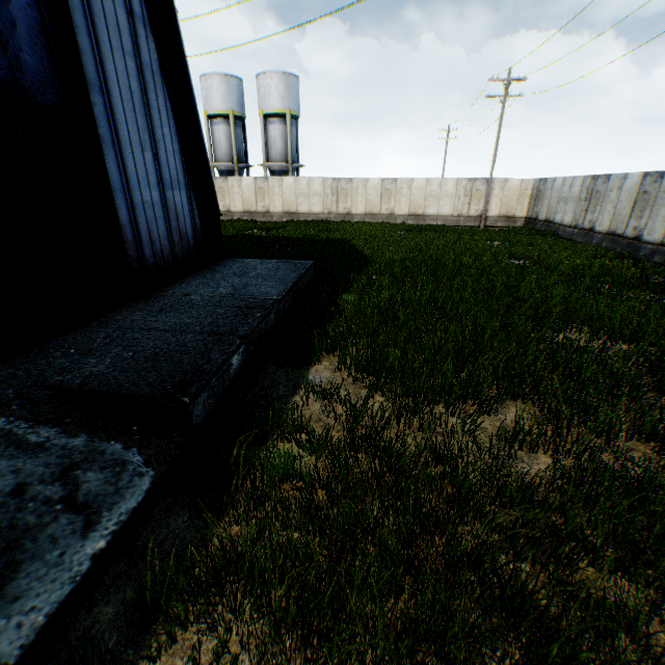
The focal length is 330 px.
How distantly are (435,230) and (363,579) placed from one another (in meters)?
25.0

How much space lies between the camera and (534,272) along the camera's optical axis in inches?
441

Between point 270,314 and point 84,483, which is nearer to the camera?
point 84,483

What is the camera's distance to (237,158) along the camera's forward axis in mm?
34219

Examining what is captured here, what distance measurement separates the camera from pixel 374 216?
1135 inches

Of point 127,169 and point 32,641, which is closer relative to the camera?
point 32,641

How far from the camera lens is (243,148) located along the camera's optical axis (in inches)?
1395

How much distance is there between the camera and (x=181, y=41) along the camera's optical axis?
329 inches

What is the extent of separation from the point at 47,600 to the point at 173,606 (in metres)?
0.89

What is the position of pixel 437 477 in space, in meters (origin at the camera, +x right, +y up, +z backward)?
(1.12, -1.54, -3.53)

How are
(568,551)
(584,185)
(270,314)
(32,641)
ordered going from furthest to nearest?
1. (584,185)
2. (270,314)
3. (568,551)
4. (32,641)

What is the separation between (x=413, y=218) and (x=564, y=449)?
88.7 ft

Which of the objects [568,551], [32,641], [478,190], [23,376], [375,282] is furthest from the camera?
[478,190]

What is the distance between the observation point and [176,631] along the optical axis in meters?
2.41

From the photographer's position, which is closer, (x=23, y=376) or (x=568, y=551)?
(x=568, y=551)

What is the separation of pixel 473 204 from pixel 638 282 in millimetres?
19078

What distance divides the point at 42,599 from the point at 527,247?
20254 millimetres

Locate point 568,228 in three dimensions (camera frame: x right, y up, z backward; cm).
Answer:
(1484, 656, -2088)

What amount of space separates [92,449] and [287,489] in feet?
7.15

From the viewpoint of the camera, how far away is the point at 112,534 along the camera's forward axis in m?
2.95

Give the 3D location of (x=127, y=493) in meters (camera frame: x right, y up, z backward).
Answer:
(-2.04, -1.60, -3.31)

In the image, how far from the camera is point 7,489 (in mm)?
3076

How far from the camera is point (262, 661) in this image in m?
2.31
